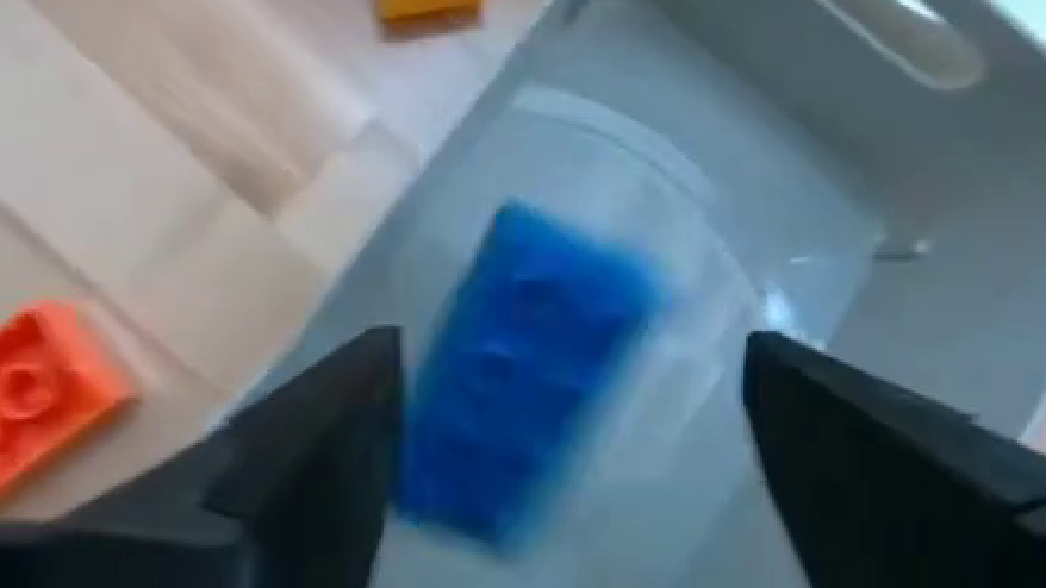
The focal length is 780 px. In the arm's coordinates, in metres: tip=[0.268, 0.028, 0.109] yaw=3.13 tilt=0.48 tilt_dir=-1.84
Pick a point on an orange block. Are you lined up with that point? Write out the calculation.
Orange block: pixel (22, 393)
Where the gripper would land: (489, 332)
Offset right in the picture ≈ -0.117 m
Offset up in the picture ≈ -0.013 m
Picture right, in the arm's axes = (cos(yaw), sin(yaw)) = (cos(3.13), sin(3.13)) = (-1.000, 0.012)
Picture up, in the arm's axes = (-sin(yaw), cos(yaw)) = (-0.012, -1.000)
Move = offset right · picture right + offset up · picture up = -0.117 · (-1.000, 0.012) + (-0.013) · (-0.012, -1.000) = (0.117, 0.012) m
Target = tip + move = (0.268, 0.028) + (0.117, 0.012) = (0.385, 0.040) m
Distance to move = √(0.117² + 0.012²) = 0.118 m
Lined up (within 0.02 m)? 0.118 ≥ 0.02, so no
